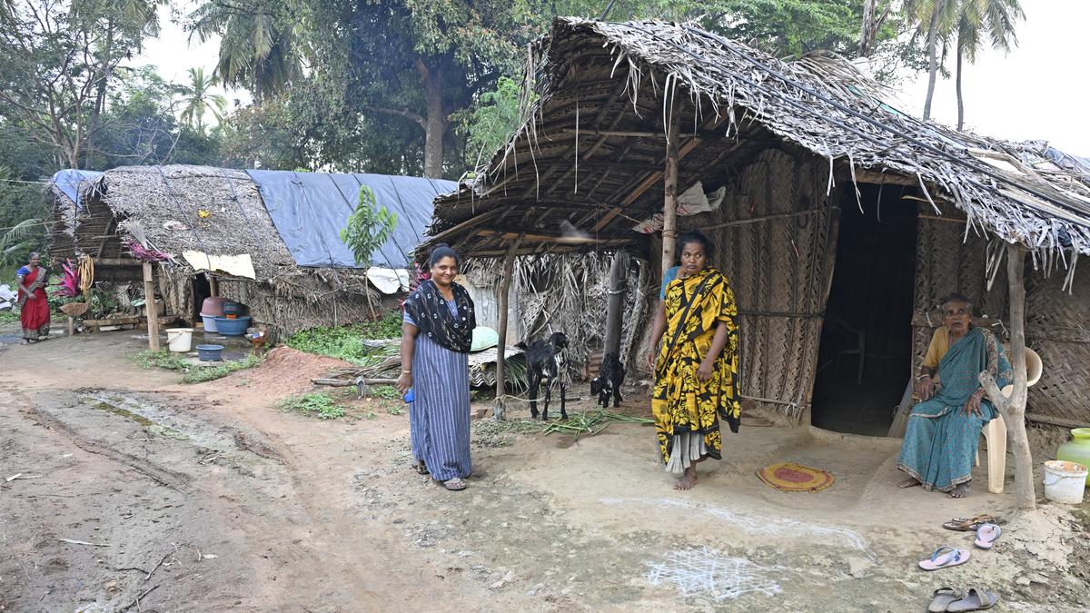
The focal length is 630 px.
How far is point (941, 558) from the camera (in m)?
2.982
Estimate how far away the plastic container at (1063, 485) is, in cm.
350.2
